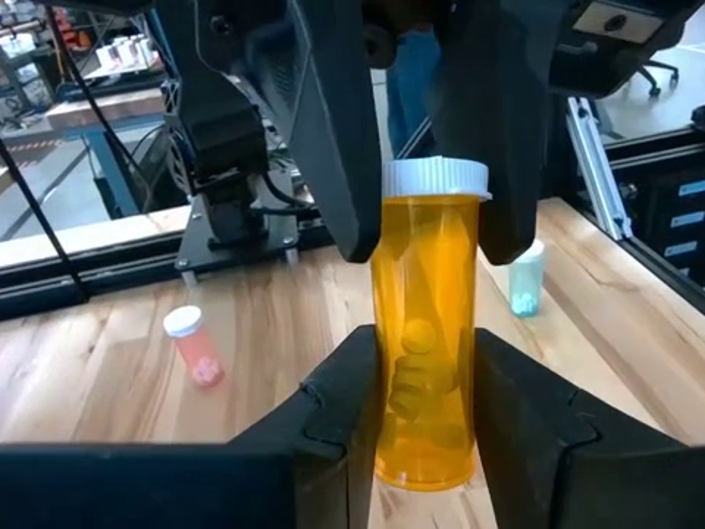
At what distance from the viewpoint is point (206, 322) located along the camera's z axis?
1.444 ft

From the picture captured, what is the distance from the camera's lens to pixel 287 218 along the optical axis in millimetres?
523

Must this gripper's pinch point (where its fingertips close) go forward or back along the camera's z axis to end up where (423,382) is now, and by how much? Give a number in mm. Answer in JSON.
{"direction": "back", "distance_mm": 19}

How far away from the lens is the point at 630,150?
1.802ft

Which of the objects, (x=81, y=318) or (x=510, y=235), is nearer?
(x=510, y=235)

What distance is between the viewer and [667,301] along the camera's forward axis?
357mm

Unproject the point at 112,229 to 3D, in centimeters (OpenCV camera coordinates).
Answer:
(-29.7, -4.3, 61.4)

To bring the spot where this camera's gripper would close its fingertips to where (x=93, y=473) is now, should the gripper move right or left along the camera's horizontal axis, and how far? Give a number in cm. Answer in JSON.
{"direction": "left", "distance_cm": 3.7}

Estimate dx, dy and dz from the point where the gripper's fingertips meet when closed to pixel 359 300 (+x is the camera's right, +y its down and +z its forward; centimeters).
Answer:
(-1.2, 1.2, 32.1)

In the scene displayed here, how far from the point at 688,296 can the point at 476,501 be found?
24.6 centimetres

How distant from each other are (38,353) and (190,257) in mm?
154

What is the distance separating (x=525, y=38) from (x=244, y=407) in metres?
0.309

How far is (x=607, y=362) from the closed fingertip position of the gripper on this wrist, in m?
0.271

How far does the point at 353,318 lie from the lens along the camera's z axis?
1.346 feet

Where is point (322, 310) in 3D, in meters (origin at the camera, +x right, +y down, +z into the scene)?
(-0.026, 0.041, 0.426)

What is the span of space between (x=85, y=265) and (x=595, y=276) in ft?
1.702

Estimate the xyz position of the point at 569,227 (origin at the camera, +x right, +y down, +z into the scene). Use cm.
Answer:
(22.1, -3.8, 46.9)

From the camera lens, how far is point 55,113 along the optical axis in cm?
133.7

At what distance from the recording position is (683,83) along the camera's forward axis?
3.029 meters

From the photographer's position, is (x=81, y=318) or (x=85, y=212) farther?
(x=85, y=212)

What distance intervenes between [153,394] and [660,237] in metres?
0.575

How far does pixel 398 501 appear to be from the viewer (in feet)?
0.874

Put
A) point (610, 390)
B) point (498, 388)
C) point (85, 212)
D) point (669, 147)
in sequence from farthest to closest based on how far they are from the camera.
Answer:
point (85, 212)
point (669, 147)
point (610, 390)
point (498, 388)

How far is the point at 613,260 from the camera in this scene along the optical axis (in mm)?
411

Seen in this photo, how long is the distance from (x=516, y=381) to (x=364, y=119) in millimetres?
53

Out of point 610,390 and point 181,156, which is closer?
point 610,390

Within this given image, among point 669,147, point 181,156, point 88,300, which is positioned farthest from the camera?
point 669,147
